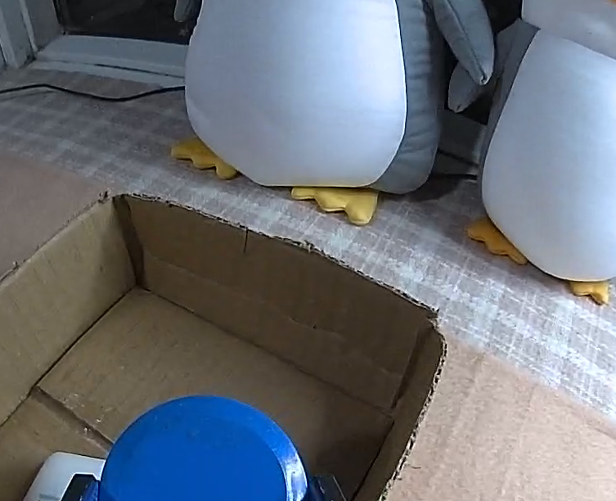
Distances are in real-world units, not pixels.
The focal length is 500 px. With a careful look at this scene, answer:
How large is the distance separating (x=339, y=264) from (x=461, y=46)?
166 millimetres

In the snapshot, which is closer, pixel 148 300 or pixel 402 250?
pixel 148 300

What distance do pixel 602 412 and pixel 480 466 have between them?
0.299ft

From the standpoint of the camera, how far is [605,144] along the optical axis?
9.34 inches

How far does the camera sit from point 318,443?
20.5 centimetres

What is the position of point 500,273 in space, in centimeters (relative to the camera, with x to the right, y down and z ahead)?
(12.4, 0.9, 30.9)

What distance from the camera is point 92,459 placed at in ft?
0.587

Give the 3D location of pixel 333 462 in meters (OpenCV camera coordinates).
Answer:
(0.013, 0.088, 0.199)

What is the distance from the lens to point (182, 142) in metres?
0.375

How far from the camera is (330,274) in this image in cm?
20.3

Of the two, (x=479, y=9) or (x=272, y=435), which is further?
(x=479, y=9)

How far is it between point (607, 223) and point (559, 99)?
7.3 cm

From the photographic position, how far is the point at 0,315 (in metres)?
0.187

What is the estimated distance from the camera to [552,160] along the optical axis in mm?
258

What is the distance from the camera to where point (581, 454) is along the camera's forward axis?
0.718 ft

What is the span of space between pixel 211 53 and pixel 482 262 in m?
0.214

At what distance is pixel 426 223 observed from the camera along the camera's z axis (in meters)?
0.336

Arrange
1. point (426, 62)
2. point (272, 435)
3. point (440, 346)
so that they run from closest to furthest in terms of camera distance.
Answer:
point (272, 435) < point (440, 346) < point (426, 62)

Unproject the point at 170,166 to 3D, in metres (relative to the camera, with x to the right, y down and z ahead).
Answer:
(-0.099, -0.065, 0.364)

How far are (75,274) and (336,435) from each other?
14.3 centimetres

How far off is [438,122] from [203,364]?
0.209 metres

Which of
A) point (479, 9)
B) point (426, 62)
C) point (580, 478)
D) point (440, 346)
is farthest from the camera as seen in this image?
point (426, 62)

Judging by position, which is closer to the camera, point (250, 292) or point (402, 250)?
point (250, 292)
